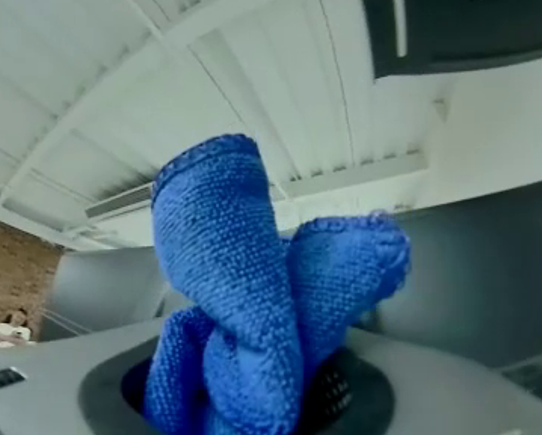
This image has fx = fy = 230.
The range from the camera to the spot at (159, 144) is 65 inches.
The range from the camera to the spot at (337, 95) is 52 inches.
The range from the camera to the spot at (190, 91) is 48 inches.
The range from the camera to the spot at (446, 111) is 47 inches.
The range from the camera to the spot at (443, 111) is 48 inches.
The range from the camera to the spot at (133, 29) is 32 inches.
